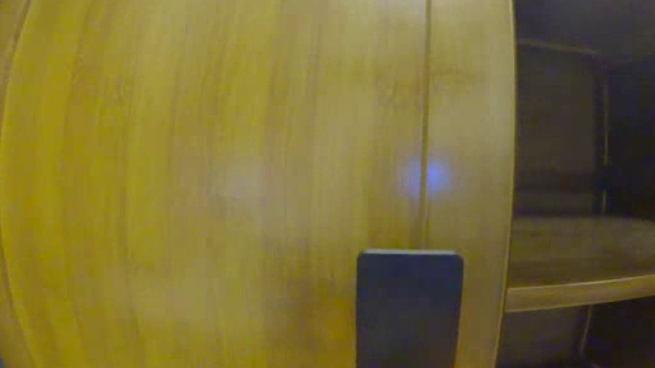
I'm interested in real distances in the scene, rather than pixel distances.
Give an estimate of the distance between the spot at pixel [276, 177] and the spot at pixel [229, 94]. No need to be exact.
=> It's about 3 centimetres.
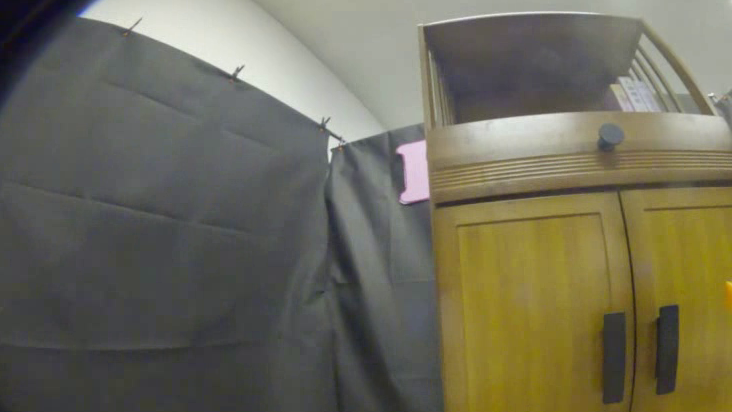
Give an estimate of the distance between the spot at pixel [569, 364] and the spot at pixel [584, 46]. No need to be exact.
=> It's about 88 centimetres.
